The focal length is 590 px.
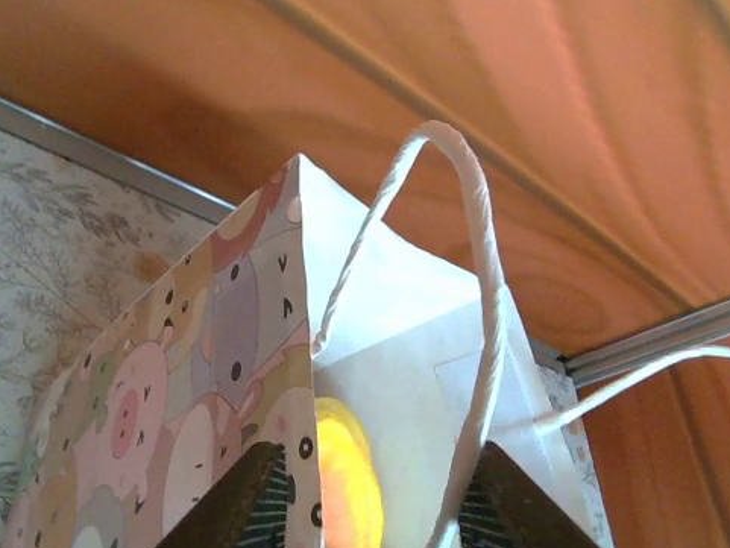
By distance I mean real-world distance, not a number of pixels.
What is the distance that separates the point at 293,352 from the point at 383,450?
140 millimetres

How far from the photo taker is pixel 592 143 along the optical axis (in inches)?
21.10

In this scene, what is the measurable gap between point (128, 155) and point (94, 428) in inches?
11.98

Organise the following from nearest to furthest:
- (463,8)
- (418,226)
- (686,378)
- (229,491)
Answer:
1. (229,491)
2. (463,8)
3. (418,226)
4. (686,378)

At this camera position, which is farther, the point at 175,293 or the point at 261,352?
the point at 175,293

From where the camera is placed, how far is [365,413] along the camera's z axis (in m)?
0.294

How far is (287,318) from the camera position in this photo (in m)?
0.173

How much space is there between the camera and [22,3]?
38.6 centimetres

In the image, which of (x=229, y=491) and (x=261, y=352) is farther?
(x=261, y=352)

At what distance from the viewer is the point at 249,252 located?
0.674 feet

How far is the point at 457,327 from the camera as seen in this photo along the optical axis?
0.889 feet

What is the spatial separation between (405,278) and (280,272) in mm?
69

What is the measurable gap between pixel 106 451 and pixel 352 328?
116mm

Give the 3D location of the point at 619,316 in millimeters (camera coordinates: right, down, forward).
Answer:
(355, 59, 825)

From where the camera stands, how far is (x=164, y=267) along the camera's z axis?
46.1 cm

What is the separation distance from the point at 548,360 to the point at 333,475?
0.675 m

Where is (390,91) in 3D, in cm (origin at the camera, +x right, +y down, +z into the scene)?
(2.0, -14.6, 47.2)

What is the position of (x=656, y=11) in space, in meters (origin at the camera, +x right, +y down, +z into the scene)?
(0.210, -0.190, 0.421)

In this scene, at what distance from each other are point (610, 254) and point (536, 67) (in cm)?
31.0

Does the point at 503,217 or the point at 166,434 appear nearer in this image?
the point at 166,434

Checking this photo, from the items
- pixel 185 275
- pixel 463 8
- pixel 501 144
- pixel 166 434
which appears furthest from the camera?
pixel 501 144

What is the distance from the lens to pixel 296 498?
0.147 metres

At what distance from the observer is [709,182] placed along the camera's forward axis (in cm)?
58.6
